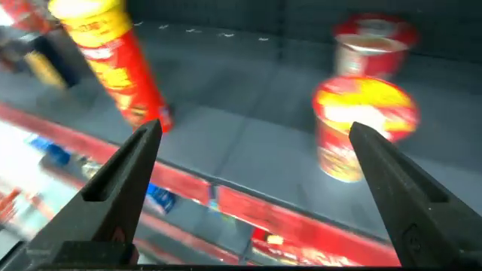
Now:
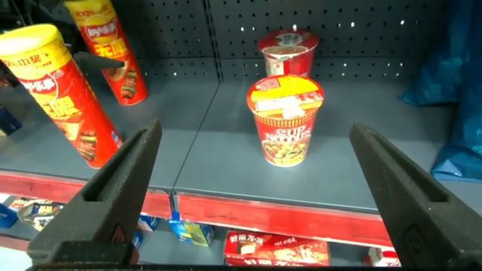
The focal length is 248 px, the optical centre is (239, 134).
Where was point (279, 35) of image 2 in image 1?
[363, 19]
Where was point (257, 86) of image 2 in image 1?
[327, 85]
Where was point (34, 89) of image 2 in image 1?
[91, 57]
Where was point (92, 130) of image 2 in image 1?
[141, 104]
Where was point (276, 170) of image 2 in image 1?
[330, 182]
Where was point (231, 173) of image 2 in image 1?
[279, 175]
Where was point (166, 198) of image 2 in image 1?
[207, 187]
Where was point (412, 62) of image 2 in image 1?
out of view
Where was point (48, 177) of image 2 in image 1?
[97, 139]
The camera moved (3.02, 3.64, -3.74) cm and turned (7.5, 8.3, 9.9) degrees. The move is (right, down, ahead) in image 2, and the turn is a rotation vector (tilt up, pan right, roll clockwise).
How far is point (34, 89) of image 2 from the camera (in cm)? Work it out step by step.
Same point in image 1: (91, 57)
Lens distortion: small
Without the rotation = (91, 57) rotated by (-7.5, -8.3, -9.9) degrees = (33, 117)
Disparity in y = 117 − 89 = 28 px
Pixels from centre = 117 − 134 = -17 px
Depth = (focal length × move down − pixels from centre × move ahead) / disparity = (248 × 3.64 − (-17) × (-3.74)) / 28 = (902.72 − 63.58) / 28 = 839.14 / 28 = 30.0 cm
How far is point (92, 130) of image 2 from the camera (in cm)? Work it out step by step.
Same point in image 1: (141, 104)
Lens distortion: small
Without the rotation = (141, 104) rotated by (-7.5, -8.3, -9.9) degrees = (96, 157)
Disparity in y = 157 − 130 = 27 px
Pixels from centre = 157 − 134 = 23 px
Depth = (focal length × move down − pixels from centre × move ahead) / disparity = (248 × 3.64 − 23 × (-3.74)) / 27 = (902.72 − (-86.02)) / 27 = 988.74 / 27 = 36.6 cm
